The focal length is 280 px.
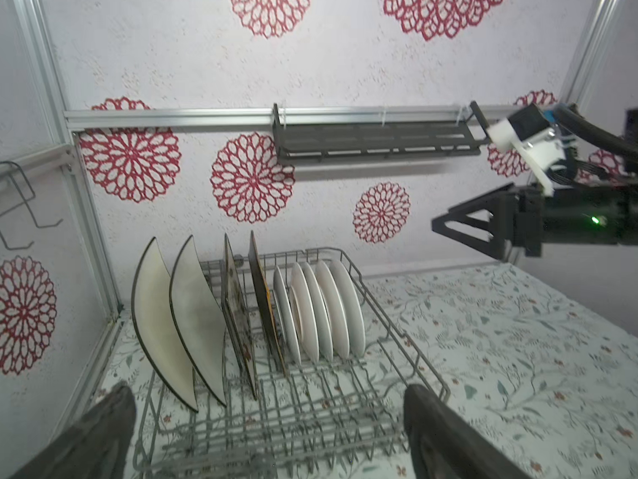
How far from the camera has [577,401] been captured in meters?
0.57

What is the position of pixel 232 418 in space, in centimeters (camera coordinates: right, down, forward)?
(-14.4, 27.5, 44.7)

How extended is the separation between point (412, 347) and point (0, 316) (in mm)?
719

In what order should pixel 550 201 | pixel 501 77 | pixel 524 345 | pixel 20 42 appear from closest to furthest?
pixel 550 201 → pixel 20 42 → pixel 524 345 → pixel 501 77

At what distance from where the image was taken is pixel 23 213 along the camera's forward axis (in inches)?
15.47

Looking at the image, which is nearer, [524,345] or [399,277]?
[524,345]

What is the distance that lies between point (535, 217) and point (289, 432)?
42.1 cm

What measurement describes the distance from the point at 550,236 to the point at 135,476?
0.59 m

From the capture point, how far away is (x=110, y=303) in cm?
64.7

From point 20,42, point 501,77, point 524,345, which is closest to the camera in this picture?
point 20,42

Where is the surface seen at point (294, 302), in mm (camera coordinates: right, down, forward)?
(-52, 110, 522)

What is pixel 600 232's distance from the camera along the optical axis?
0.32m

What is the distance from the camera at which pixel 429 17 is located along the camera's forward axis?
2.180ft

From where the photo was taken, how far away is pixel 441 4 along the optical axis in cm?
66.4

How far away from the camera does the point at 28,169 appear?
37.8 cm

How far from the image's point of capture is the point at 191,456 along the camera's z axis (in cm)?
39.0

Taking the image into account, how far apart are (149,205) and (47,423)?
429 millimetres

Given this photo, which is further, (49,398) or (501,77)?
(501,77)

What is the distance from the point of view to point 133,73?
51.1 centimetres

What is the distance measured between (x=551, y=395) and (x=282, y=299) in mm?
502

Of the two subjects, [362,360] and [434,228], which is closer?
[434,228]

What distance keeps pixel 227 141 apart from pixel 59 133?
0.33 metres

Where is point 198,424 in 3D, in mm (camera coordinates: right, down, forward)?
(-196, 279, 428)
